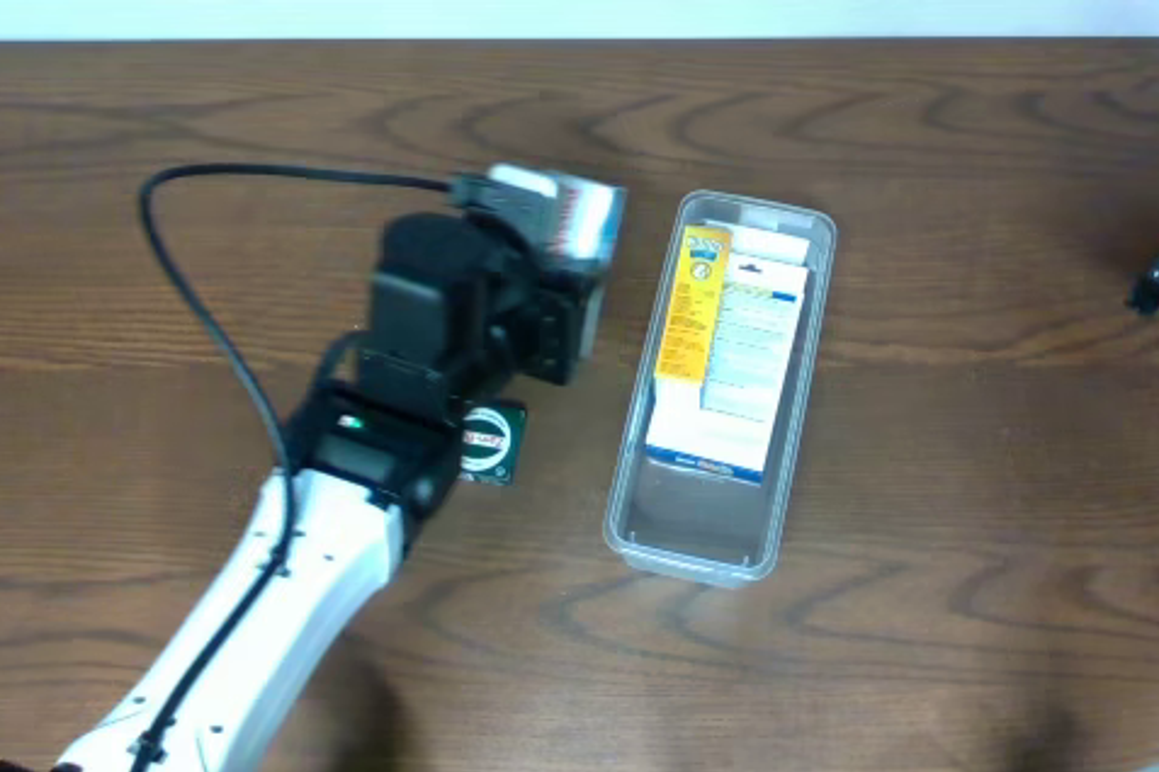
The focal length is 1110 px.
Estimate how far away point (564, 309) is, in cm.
66.8
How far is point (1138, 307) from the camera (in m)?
0.736
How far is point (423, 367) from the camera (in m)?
0.572
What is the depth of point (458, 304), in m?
0.571
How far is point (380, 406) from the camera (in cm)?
60.0
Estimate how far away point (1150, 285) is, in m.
0.735
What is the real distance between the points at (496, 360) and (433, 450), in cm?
10.0
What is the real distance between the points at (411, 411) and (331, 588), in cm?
12.3
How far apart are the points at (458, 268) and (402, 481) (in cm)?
11.1
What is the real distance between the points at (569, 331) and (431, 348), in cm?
13.2
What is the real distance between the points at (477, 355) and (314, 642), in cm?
19.8
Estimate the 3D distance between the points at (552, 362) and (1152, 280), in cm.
40.0
